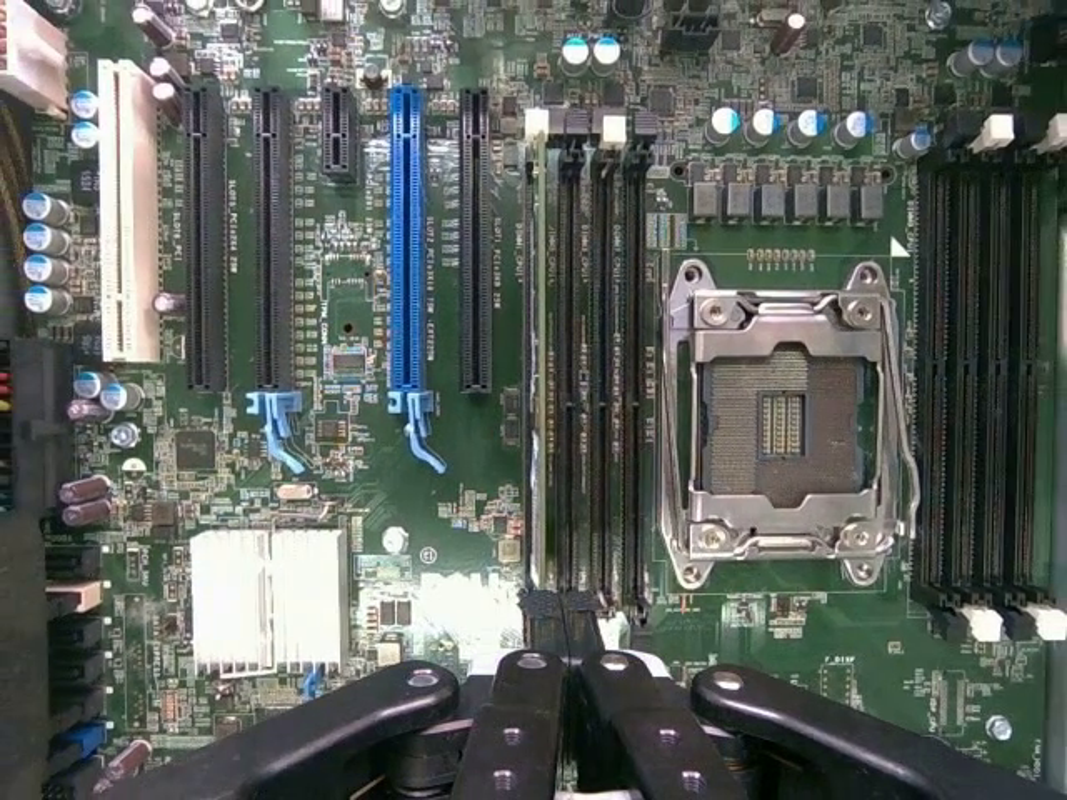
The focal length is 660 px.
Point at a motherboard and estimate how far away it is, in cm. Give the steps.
Pixel: (439, 309)
Opposite edges: (60, 390), (1054, 390)
Apparent span = 1054 - 60 = 994 px
True span: about 31.0 cm
Depth = focal length * true span / apparent span = 660 * 31.0 / 994 = 20.6 cm
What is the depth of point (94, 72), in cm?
19.8
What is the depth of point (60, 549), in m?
0.198
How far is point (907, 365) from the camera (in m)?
0.209
